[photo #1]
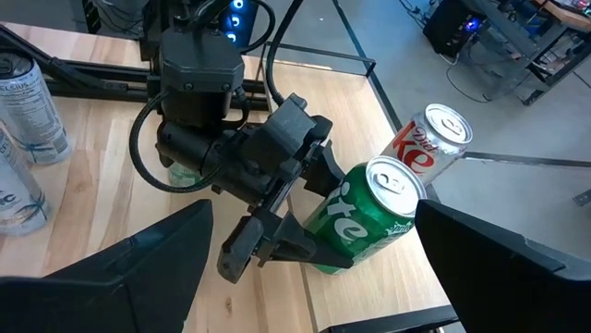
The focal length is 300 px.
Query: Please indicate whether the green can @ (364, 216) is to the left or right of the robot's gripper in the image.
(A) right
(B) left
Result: (A) right
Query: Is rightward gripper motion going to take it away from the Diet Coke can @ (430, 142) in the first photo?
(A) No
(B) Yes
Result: (A) No
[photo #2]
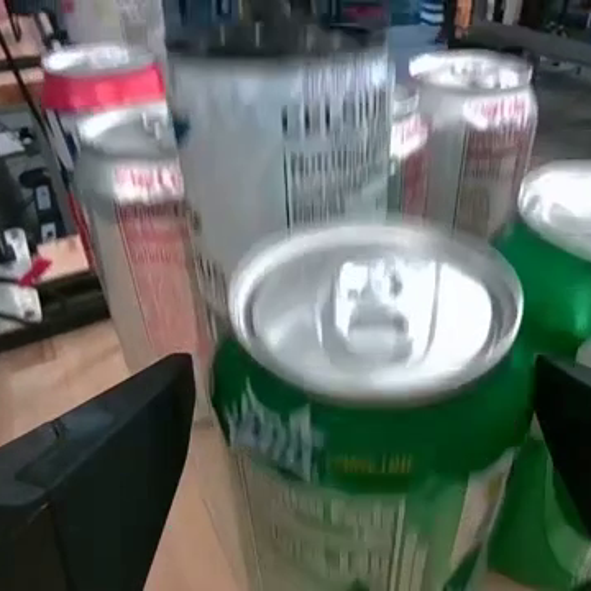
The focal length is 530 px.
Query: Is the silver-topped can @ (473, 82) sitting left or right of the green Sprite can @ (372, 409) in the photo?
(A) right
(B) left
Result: (A) right
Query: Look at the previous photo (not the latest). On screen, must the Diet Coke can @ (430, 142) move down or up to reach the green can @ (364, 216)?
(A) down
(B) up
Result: (A) down
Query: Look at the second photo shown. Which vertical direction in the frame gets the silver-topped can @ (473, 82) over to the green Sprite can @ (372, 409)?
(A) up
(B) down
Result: (B) down
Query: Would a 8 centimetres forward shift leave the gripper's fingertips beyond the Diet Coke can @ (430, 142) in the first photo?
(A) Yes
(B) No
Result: (B) No
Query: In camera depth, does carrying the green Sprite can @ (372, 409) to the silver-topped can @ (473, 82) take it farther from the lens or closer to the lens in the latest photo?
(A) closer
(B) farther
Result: (B) farther
